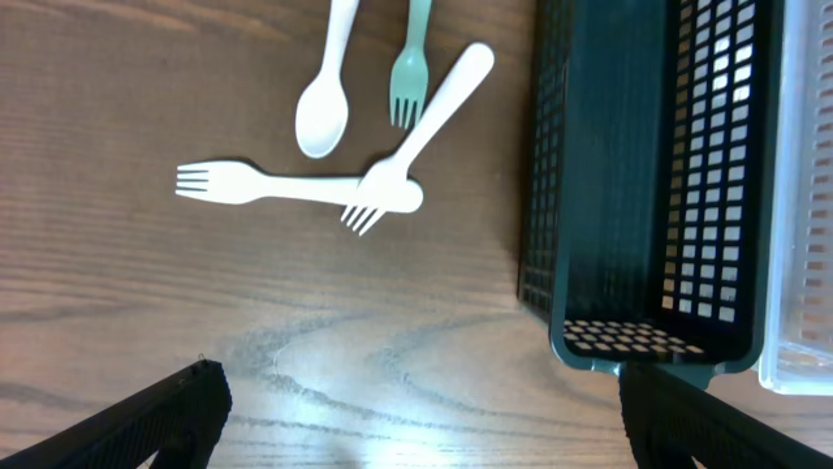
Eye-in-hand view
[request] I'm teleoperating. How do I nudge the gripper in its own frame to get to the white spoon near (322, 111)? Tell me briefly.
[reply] Should be 0.064 m left, 0.023 m up and 0.213 m forward.
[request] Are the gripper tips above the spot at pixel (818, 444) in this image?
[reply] Yes.
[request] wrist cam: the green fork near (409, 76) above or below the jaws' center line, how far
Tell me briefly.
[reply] Around 0.043 m up, I think.
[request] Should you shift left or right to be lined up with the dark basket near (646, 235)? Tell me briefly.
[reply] Looks like right.
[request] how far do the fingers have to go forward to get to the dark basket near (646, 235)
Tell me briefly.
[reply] Approximately 0.215 m.
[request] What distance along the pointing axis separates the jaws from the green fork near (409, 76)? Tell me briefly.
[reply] The green fork near (409, 76): 0.236 m.
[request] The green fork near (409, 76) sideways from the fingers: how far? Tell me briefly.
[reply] Roughly 0.007 m left.
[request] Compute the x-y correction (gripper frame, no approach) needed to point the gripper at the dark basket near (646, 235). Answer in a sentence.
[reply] Aligning the claw with the dark basket near (646, 235) in the gripper frame takes 0.172 m right and 0.068 m down.
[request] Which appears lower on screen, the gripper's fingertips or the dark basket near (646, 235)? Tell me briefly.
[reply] In the picture, the gripper's fingertips appear lower than the dark basket near (646, 235).
